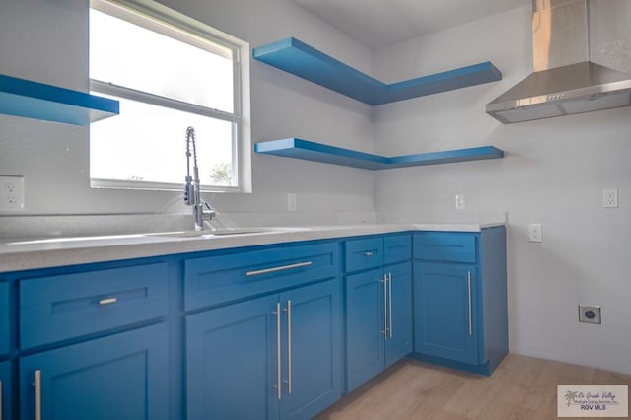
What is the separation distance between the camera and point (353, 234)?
207cm

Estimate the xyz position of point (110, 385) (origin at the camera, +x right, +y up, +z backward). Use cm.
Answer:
(-55, -48, -109)

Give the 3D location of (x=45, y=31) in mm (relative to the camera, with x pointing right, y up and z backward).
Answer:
(-1027, 682, -1531)

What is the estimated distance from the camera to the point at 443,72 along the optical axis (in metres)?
2.86

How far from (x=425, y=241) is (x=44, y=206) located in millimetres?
2031

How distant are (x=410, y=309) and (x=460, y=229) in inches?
24.0

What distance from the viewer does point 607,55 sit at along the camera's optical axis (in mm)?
2445

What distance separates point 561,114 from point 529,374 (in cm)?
164

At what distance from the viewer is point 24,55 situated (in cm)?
148

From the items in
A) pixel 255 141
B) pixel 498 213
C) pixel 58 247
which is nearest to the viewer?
pixel 58 247

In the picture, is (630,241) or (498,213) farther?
(498,213)

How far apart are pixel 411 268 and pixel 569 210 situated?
1092mm

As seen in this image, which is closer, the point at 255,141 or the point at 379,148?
the point at 255,141

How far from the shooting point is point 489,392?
222 centimetres

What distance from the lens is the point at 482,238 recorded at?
2398 millimetres

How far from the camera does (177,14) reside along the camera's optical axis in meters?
2.00

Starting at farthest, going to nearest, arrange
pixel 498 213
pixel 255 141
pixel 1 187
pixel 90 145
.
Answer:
pixel 498 213 > pixel 255 141 > pixel 90 145 > pixel 1 187

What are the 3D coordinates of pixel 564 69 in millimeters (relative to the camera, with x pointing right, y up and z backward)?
(1534, 866, -2477)

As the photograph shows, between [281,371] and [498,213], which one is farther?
[498,213]

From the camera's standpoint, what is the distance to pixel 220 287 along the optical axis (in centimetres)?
140

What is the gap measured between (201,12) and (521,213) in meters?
2.38

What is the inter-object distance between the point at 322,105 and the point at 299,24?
0.56m

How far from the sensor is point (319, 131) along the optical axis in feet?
9.57
